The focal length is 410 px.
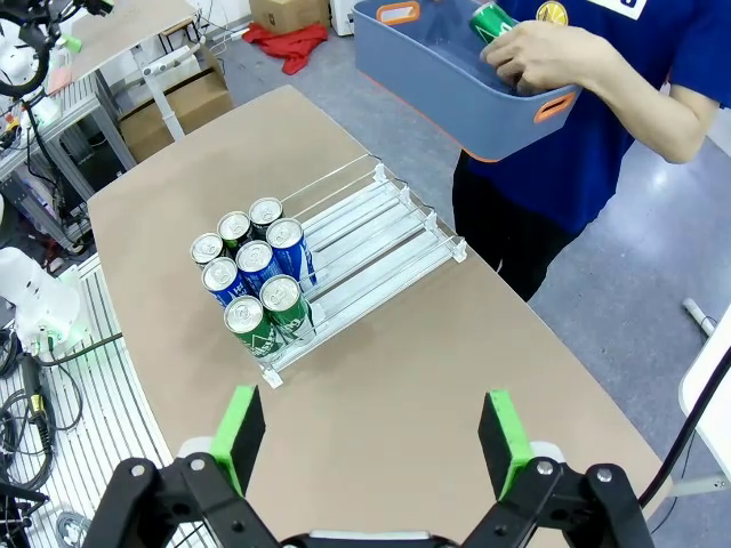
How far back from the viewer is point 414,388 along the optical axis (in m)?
0.577

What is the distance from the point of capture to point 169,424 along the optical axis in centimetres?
57.0

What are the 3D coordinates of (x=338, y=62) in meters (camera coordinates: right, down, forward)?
(-0.180, -1.492, 2.492)

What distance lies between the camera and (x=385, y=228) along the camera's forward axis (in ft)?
2.334

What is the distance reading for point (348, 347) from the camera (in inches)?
24.23

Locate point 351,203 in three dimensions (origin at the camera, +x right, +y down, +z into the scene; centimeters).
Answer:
(-2.6, -14.7, 74.5)

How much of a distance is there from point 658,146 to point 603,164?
0.188 m

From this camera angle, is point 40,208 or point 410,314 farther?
point 40,208

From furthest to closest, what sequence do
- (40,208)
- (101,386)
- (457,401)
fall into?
(40,208)
(101,386)
(457,401)

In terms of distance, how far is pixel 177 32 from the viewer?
2.132 meters

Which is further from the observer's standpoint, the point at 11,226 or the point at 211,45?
the point at 211,45

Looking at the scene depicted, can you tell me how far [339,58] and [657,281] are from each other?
2.364m

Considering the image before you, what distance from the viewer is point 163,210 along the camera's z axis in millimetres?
785

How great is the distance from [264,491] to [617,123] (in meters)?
0.744

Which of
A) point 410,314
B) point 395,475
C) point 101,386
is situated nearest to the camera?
point 395,475

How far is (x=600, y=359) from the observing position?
4.834 ft

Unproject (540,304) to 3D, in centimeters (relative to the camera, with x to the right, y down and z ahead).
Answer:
(73.1, 8.5, 160.9)

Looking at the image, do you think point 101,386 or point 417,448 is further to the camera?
point 101,386

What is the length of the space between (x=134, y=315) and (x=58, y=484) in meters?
0.451

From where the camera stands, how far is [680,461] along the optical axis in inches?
47.92

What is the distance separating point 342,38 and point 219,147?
236.0 centimetres

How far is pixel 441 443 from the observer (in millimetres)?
535

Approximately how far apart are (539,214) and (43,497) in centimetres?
115.2
